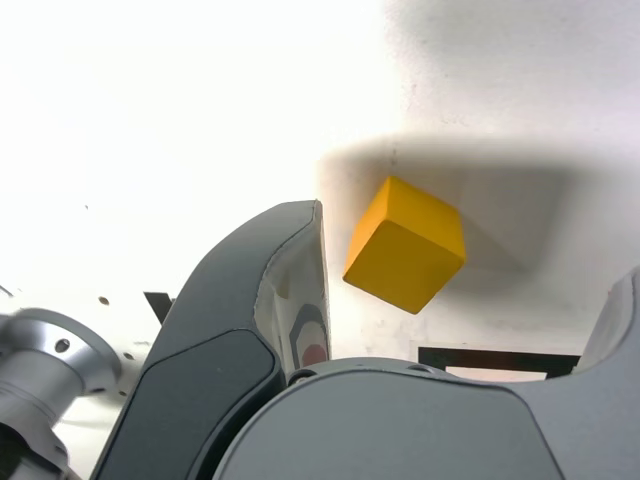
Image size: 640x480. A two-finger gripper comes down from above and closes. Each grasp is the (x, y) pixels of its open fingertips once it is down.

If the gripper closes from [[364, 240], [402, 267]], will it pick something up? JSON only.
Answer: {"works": false, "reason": "too_narrow"}

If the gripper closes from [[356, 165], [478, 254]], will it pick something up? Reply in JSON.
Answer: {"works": true}

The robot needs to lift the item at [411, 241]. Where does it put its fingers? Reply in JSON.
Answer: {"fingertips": [[318, 197], [483, 266]]}

